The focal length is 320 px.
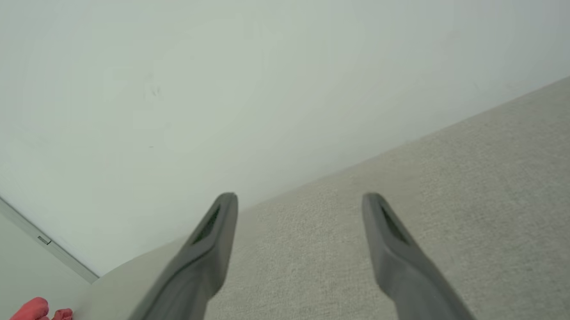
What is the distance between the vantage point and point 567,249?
20.2 cm

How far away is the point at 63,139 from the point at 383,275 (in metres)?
0.908

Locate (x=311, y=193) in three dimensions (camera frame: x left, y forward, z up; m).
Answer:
(-0.040, 0.467, -0.051)

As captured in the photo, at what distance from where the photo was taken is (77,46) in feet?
2.162

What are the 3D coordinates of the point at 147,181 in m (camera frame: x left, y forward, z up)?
(0.347, 0.795, -0.053)

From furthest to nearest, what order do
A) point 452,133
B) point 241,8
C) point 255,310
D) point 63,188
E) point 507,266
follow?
1. point 63,188
2. point 241,8
3. point 452,133
4. point 255,310
5. point 507,266

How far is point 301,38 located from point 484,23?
0.307 m

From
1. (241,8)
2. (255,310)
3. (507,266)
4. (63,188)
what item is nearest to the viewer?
(507,266)

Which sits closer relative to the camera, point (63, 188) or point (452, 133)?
point (452, 133)

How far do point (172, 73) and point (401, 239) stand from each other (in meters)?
0.654

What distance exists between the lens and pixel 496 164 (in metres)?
0.304

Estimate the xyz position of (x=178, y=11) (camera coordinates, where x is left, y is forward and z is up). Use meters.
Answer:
(0.195, 0.593, 0.271)

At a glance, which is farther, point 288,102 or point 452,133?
point 288,102

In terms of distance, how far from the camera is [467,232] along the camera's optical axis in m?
0.254

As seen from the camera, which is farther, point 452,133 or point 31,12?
point 31,12

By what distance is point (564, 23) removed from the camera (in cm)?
49.3

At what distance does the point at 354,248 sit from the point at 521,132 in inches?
8.80

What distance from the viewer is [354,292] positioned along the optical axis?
26.4cm

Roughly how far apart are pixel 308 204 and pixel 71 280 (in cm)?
95.2

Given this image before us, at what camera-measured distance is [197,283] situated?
76 millimetres

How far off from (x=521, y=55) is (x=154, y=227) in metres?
0.922

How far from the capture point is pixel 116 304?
1.655 feet

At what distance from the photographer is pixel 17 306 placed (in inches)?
32.60
